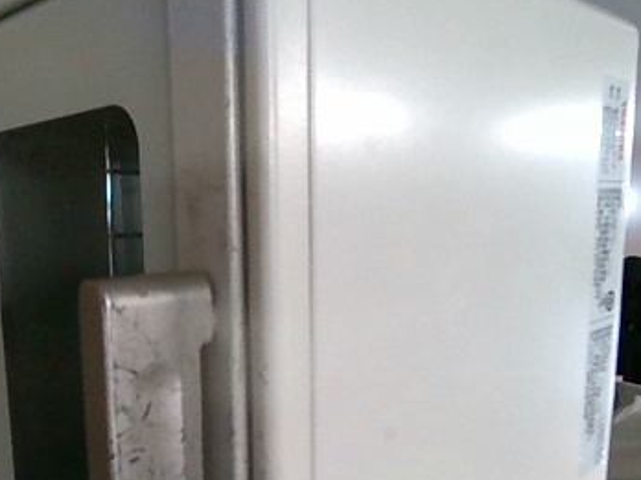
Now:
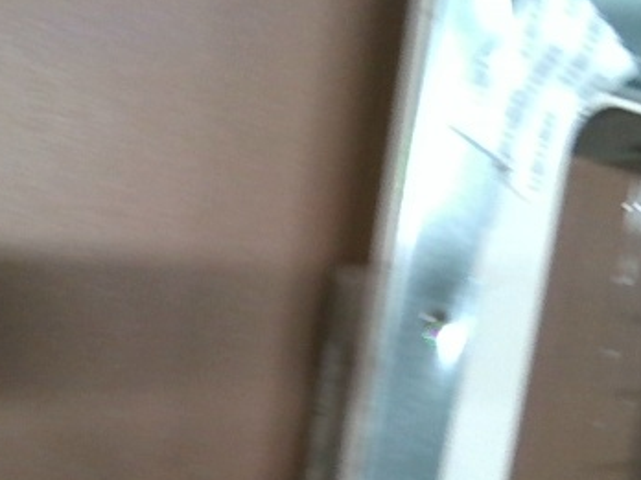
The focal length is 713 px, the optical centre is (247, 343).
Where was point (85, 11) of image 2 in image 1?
out of view
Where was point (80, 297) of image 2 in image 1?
out of view
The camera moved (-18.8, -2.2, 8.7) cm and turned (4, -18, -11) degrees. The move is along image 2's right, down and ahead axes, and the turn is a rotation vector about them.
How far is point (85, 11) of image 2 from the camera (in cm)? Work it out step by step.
In image 1: out of view, so can't triangulate
Depth ≈ 14.2 cm
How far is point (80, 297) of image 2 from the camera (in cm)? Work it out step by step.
In image 1: out of view, so can't triangulate
Depth ≈ 15.1 cm
